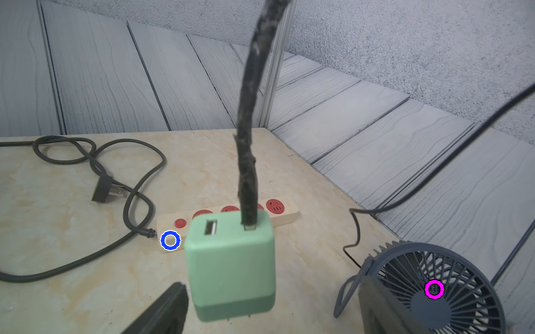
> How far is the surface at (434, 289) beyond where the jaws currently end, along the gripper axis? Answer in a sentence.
The forward distance from the fingertips along the approach axis to the surface at (434, 289) is 7.2 cm.
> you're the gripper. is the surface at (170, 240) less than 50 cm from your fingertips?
Yep.
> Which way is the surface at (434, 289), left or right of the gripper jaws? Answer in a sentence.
The surface at (434, 289) is positioned to the gripper's right.
